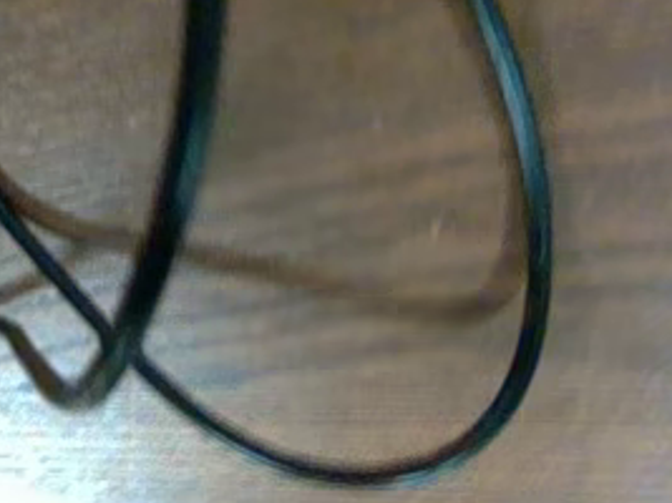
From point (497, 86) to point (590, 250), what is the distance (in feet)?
0.092

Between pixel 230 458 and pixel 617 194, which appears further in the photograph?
pixel 230 458

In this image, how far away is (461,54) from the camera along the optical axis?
0.411 ft

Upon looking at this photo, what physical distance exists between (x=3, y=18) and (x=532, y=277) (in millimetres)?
96

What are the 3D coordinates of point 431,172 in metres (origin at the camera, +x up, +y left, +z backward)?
(0.012, -0.014, -0.131)

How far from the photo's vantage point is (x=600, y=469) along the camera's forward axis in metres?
0.142

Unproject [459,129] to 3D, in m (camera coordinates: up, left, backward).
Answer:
(0.018, -0.017, -0.128)

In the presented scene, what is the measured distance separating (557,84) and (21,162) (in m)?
0.088

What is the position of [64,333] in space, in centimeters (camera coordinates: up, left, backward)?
(-1.6, 5.2, -15.0)

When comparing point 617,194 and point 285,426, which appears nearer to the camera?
point 617,194

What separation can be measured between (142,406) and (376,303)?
0.049m

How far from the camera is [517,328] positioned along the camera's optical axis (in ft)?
0.448

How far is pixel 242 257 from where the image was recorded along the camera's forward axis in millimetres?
140

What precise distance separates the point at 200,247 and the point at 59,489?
0.064 m

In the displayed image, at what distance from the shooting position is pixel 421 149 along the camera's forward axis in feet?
0.427

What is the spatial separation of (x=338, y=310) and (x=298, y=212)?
0.059 ft

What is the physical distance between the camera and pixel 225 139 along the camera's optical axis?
0.134 metres

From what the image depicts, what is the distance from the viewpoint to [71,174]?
5.50 inches

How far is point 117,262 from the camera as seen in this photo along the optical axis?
143 millimetres

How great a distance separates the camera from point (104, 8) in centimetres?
13.0
